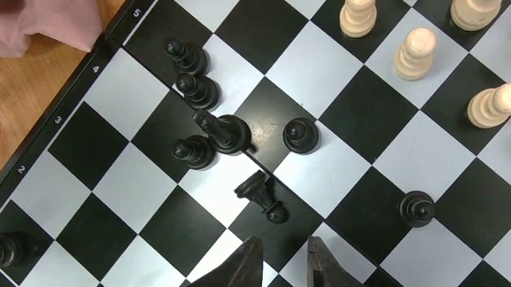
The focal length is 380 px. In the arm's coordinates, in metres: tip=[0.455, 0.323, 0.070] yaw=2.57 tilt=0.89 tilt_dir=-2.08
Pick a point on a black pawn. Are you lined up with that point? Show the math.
Black pawn: at (251, 190)
Going straight down, the gripper lands at: (291, 238)
Gap right in the image: about -0.015 m
Gap up in the image: about 0.022 m
Image right, in the arm's axes = (cos(yaw), sin(yaw)) = (cos(2.57), sin(2.57)) = (-0.841, 0.541)
Image up, in the arm's axes = (-sin(yaw), cos(yaw)) = (-0.541, -0.841)
Move = gap right * image right + gap up * image up = -0.015 * (-0.841, 0.541) + 0.022 * (-0.541, -0.841) = (0.001, -0.027) m
New position = tip + move = (0.455, 0.323) + (0.001, -0.027) = (0.456, 0.296) m
Length of the move = sqrt(0.001^2 + (-0.027)^2) = 0.027 m
Lined up (within 0.02 m)? 0.027 >= 0.02, so no
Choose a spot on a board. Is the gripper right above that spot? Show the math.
Board: at (135, 221)
Going straight down, the gripper lands at: (291, 238)
Gap right in the image: about -0.076 m
Gap up in the image: about 0.008 m
Image right, in the arm's axes = (cos(yaw), sin(yaw)) = (cos(2.57), sin(2.57)) = (-0.841, 0.541)
Image up, in the arm's axes = (-sin(yaw), cos(yaw)) = (-0.541, -0.841)
Move = gap right * image right + gap up * image up = -0.076 * (-0.841, 0.541) + 0.008 * (-0.541, -0.841) = (0.060, -0.048) m
New position = tip + move = (0.455, 0.323) + (0.060, -0.048) = (0.515, 0.275) m
Length of the move = sqrt(0.060^2 + (-0.048)^2) = 0.077 m
Lined up (within 0.02 m)? 0.077 >= 0.02, so no
